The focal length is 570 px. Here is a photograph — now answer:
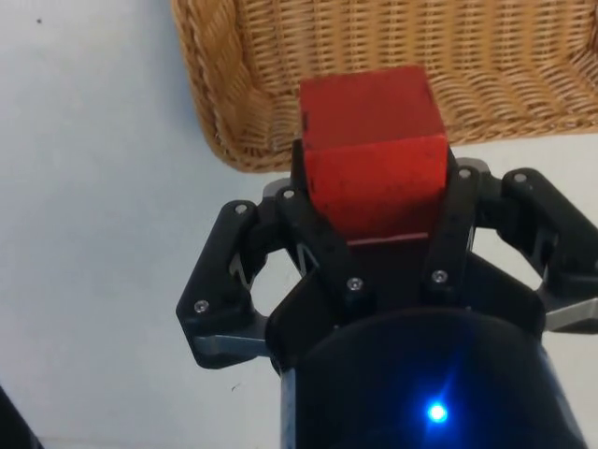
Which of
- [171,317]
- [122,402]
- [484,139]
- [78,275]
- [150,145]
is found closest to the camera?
[484,139]

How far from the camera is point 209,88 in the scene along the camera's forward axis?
340mm

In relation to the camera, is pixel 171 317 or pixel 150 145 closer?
pixel 150 145

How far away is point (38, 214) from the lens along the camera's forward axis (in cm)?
46.4

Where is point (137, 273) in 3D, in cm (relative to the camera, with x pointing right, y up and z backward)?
(-14.7, -3.5, -51.2)

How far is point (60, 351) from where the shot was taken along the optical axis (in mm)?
567

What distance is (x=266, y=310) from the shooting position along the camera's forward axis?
0.551 metres

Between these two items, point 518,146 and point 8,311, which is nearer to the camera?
point 518,146

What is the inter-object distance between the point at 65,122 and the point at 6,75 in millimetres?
48

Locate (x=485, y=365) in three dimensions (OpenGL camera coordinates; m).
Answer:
(0.035, -0.025, -0.110)

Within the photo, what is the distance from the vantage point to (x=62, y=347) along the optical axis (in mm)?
563

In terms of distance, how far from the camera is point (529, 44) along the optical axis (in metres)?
0.393

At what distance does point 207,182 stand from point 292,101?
10.4 centimetres

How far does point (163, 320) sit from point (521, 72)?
0.379 meters

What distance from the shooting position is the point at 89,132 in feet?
1.387

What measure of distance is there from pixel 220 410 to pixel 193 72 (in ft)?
1.421

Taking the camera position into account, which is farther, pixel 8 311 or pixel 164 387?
pixel 164 387

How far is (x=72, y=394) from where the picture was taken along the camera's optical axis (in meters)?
0.610

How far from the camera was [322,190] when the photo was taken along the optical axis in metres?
0.173

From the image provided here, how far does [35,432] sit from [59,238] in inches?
11.53

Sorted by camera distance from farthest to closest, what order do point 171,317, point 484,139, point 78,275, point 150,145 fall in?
point 171,317
point 78,275
point 150,145
point 484,139

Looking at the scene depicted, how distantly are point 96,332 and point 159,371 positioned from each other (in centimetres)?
8.2

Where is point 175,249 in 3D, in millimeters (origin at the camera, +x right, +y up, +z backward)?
(-110, -13, -498)
